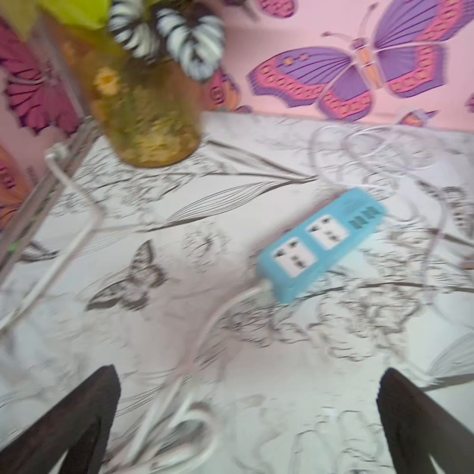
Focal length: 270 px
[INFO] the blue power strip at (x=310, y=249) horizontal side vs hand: right
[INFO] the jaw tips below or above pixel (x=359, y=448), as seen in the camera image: above
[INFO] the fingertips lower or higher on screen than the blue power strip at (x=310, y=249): lower
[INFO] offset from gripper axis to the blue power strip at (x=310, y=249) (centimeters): 6.2 right; 4.8 down
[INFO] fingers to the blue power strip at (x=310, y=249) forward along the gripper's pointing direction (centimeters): 17.3
